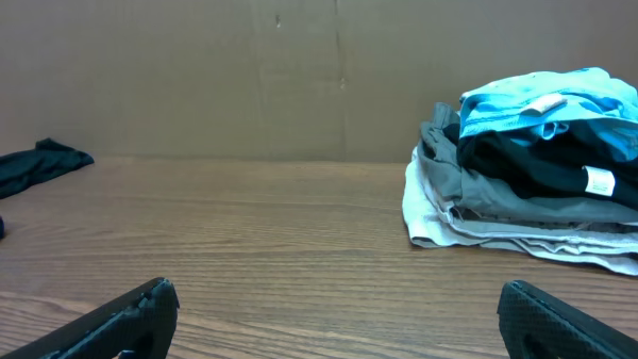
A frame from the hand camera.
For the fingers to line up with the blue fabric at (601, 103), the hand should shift 11.0 inches right.
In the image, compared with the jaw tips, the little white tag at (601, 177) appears higher.
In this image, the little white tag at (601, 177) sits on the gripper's right.
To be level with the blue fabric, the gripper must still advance 11.4 inches.
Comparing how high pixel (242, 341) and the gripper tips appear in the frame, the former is lower.
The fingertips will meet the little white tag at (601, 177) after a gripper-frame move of 11.0 inches right, 3.4 inches down and 10.2 inches forward.
